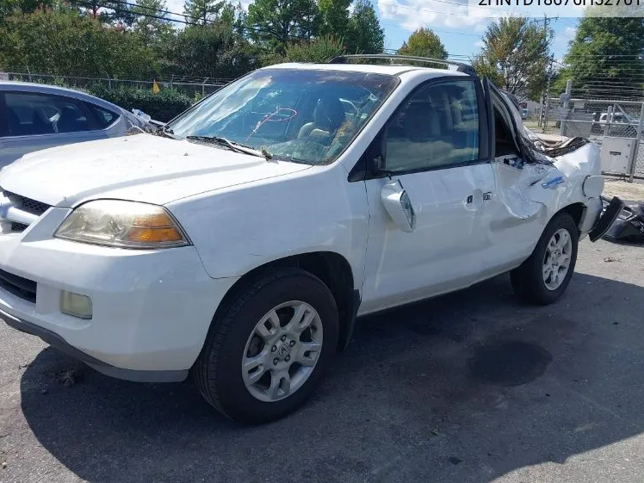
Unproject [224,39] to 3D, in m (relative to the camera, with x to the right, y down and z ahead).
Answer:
(-7.23, -14.95, 46.72)

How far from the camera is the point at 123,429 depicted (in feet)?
10.4

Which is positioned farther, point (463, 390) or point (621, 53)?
point (621, 53)

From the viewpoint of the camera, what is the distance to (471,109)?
447cm

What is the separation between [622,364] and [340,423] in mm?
2259

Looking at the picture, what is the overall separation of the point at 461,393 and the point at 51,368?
248 cm

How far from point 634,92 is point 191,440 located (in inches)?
2535

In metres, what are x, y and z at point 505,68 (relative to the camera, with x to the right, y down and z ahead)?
(13.53, -12.75, 47.10)

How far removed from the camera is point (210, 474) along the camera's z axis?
2850mm

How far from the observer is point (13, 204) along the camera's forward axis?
3.21 metres

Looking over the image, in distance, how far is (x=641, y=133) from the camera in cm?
1311

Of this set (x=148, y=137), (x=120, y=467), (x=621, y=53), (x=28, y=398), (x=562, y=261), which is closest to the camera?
(x=120, y=467)

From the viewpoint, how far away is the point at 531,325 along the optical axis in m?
5.05

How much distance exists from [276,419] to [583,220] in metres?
3.65

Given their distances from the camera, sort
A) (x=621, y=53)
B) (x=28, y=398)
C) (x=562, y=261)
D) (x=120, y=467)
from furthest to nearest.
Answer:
(x=621, y=53), (x=562, y=261), (x=28, y=398), (x=120, y=467)

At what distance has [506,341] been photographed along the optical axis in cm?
470

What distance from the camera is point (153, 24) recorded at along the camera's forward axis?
194 feet

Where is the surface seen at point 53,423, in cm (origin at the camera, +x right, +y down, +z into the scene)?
(-137, 93, 319)

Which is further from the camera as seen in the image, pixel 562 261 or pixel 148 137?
pixel 562 261

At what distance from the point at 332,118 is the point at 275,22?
71.0 meters

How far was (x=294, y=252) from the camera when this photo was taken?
3120 mm

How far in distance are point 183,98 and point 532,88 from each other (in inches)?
1358

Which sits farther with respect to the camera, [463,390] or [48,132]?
[48,132]
